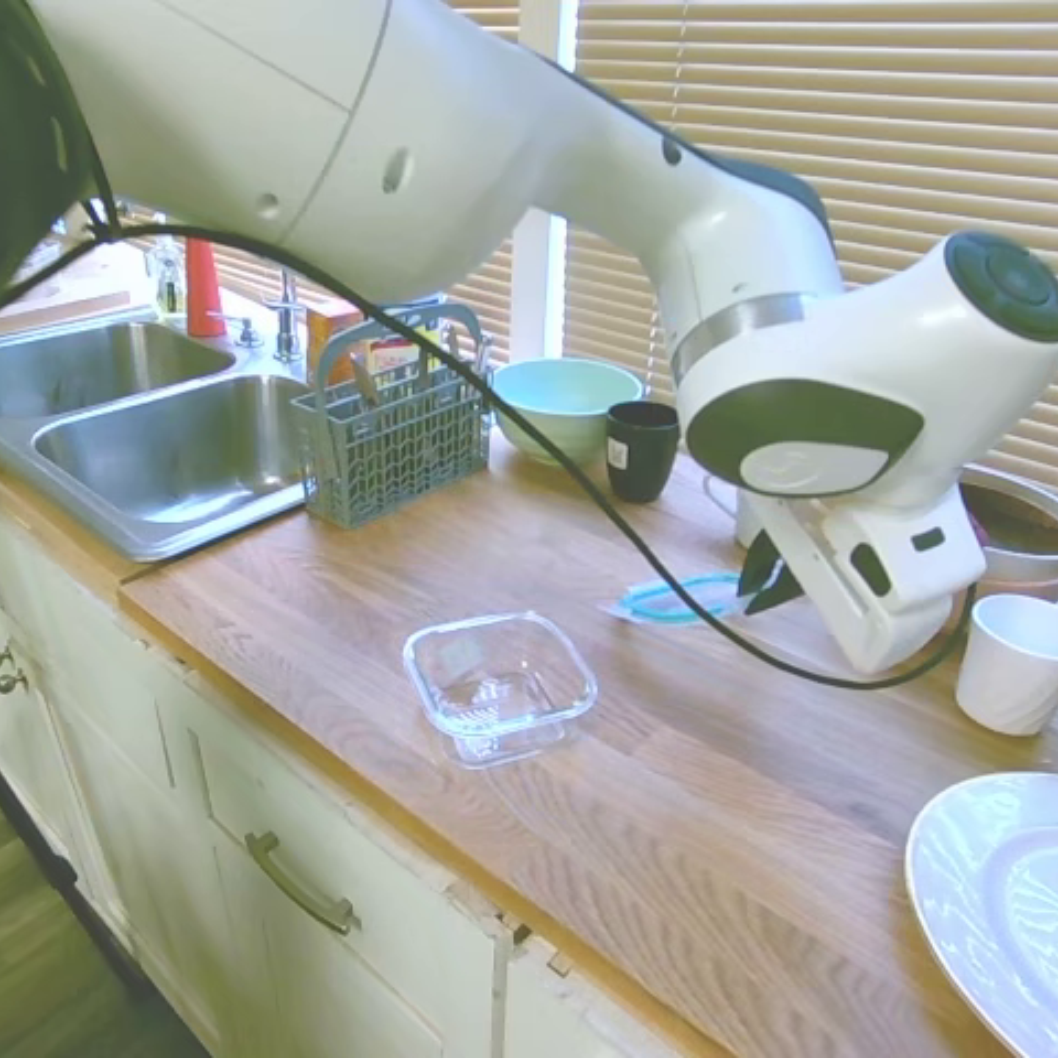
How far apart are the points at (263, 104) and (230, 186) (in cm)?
2.8
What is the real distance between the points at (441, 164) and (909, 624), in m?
0.383
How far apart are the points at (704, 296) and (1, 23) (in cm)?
31.8
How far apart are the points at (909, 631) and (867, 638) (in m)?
0.036
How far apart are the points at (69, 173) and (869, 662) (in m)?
0.502
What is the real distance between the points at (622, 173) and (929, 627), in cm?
31.2
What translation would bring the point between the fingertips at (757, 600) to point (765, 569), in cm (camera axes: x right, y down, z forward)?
-0.9, -2.6, -4.5
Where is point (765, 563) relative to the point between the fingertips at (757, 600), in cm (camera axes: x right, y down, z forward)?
-1.0, -3.1, -4.8
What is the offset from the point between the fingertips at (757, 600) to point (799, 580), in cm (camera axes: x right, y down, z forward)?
0.2, -2.0, -8.1
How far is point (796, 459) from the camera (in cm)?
41.5
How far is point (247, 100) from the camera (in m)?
0.252
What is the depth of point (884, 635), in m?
0.512
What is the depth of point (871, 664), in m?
0.538
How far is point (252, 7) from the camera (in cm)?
24.2
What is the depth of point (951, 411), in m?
0.409
